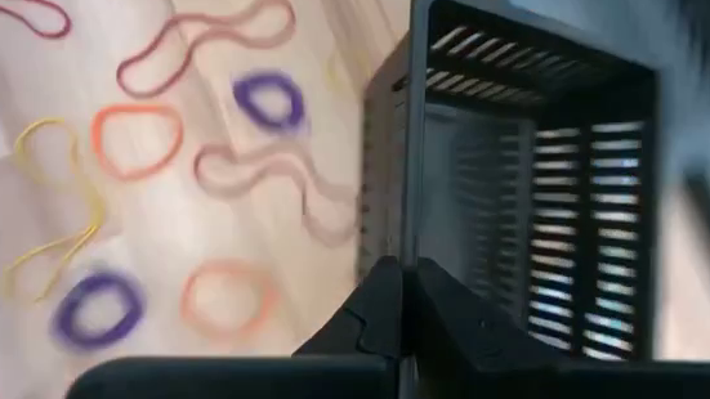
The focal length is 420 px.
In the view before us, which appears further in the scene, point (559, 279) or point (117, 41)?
point (117, 41)

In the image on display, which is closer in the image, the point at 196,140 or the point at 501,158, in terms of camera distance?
the point at 501,158

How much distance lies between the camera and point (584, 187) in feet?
0.634

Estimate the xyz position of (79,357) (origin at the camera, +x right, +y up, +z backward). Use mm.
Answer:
(-185, -106, -284)

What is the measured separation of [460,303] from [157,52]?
0.330m

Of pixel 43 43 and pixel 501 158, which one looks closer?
pixel 501 158

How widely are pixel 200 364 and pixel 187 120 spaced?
31.6cm

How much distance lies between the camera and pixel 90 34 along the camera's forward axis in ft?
1.045

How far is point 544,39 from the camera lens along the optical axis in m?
0.148

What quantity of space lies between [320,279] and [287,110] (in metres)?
0.137

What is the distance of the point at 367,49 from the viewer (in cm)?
35.8

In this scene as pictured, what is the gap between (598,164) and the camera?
7.38 inches

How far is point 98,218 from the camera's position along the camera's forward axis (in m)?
0.300

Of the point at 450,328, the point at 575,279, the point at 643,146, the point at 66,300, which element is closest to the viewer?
the point at 450,328

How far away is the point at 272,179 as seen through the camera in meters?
0.327

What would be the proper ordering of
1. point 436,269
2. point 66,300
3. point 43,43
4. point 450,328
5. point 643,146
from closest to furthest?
point 450,328 → point 436,269 → point 643,146 → point 66,300 → point 43,43

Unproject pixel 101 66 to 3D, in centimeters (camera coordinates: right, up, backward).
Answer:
(-18.9, 10.0, -31.6)

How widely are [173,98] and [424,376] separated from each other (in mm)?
305

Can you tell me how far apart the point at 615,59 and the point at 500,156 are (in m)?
0.068

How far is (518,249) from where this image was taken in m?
0.215

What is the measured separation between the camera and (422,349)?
0.276 feet

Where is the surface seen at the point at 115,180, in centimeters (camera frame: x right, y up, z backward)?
(-17.3, 1.3, -30.6)
